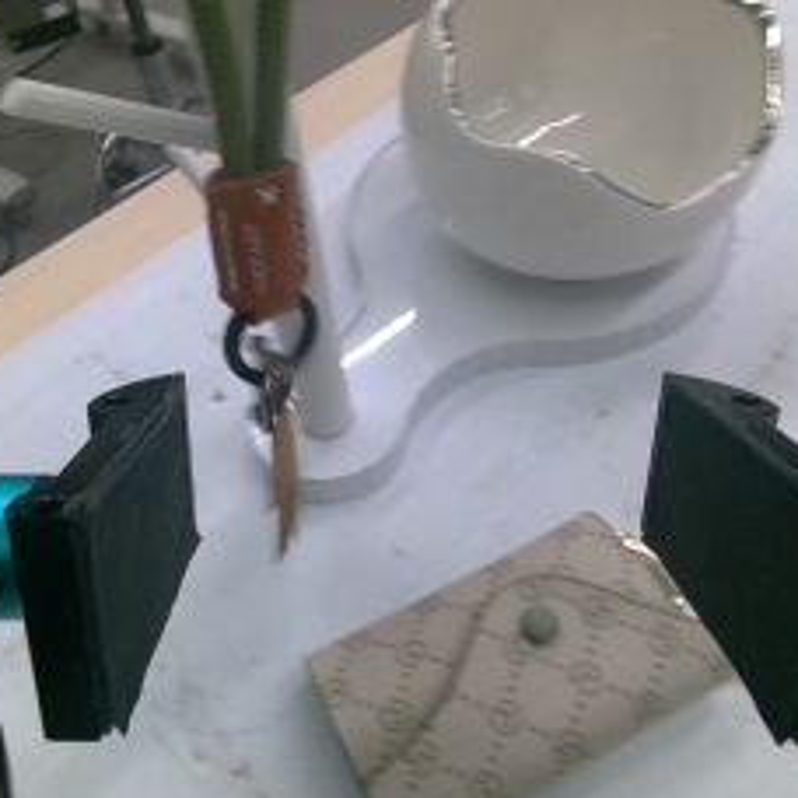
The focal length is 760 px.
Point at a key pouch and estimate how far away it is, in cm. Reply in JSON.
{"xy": [484, 691], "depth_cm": 19.9}
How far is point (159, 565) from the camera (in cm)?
9.2
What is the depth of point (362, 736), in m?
0.200
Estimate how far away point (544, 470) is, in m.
0.272
